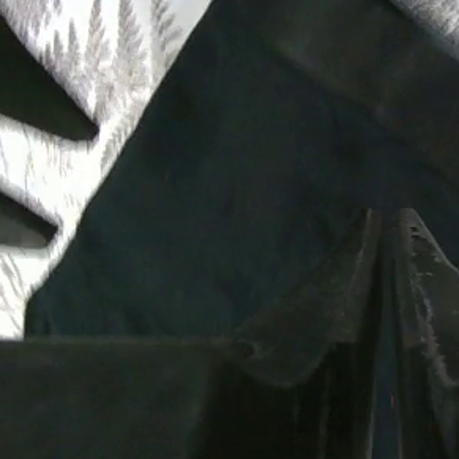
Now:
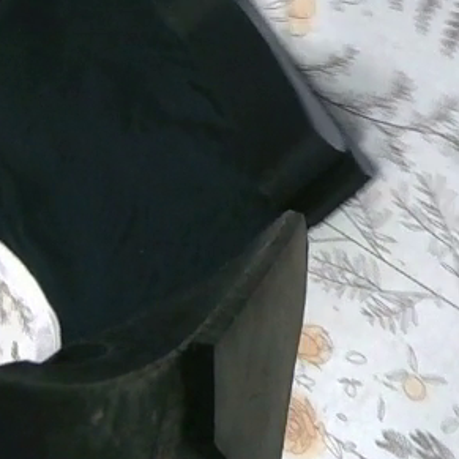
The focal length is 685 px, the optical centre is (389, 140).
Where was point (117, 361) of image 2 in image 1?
on the gripper
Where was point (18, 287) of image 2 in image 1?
hidden
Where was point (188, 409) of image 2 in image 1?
on the gripper
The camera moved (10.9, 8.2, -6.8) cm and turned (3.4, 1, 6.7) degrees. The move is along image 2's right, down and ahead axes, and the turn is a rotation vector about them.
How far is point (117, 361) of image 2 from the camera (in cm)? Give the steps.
In image 1: it moves with the camera, so can't triangulate
Depth by eye ≈ 6.9 cm
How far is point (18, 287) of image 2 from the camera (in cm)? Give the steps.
In image 1: hidden, so can't triangulate
Depth by eye ≈ 35.7 cm
